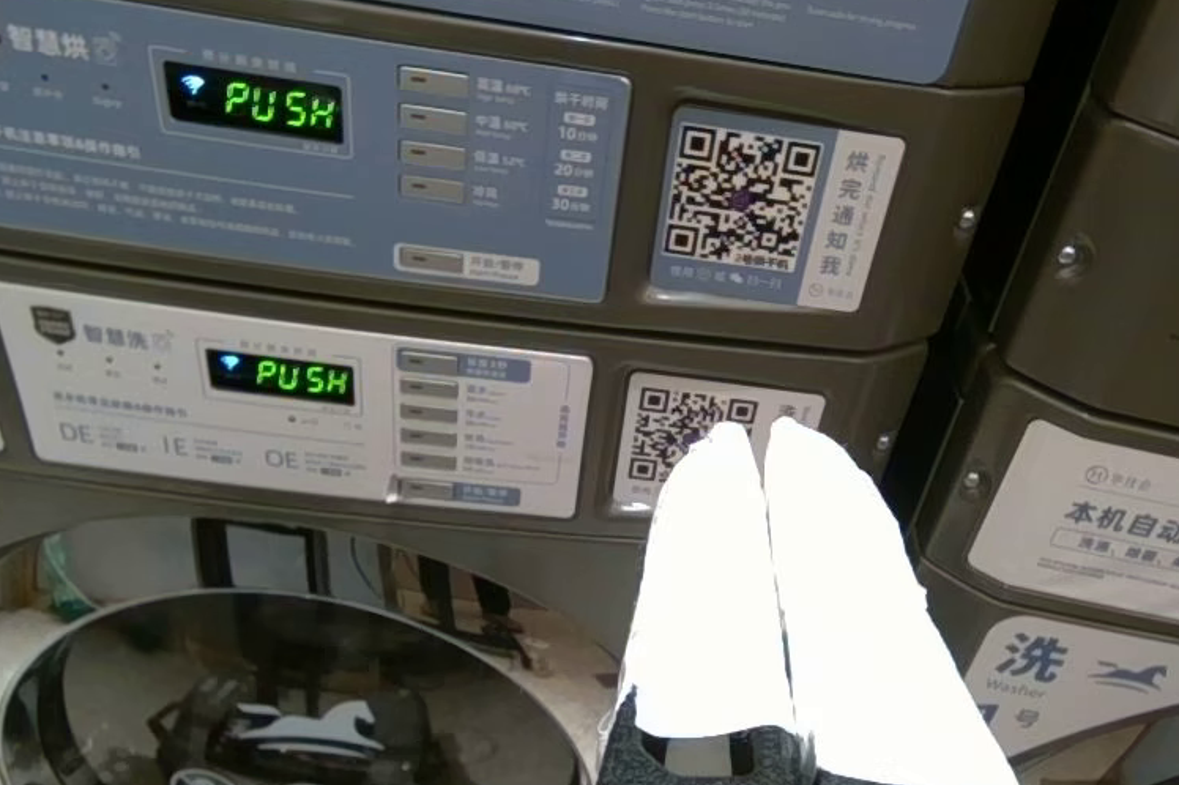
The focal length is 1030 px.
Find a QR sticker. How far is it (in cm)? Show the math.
Position in the image: (744, 175)
Edges: (672, 187), (810, 208)
Span in pixels = √((810 - 672)² + (208 - 187)²) = 140 px
Actual span ≈ 6.2 cm
Depth = focal length · actual span / span in pixels = 1030 · 6.2 / 140 = 45.6 cm
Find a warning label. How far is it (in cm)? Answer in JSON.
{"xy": [1130, 530], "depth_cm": 54.8}
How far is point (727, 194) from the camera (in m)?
0.447
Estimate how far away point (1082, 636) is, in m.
0.602
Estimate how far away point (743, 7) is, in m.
0.395
